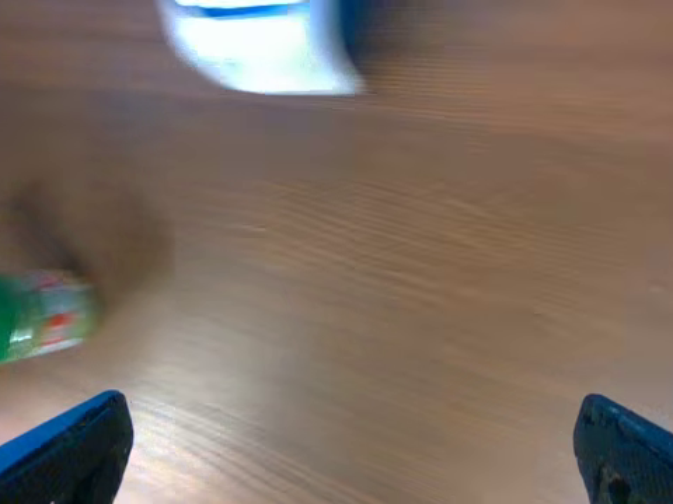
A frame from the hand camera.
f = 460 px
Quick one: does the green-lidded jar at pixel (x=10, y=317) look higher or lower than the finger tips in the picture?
higher
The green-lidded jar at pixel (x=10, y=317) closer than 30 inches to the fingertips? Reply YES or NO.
YES
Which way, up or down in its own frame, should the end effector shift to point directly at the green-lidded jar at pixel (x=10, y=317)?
down
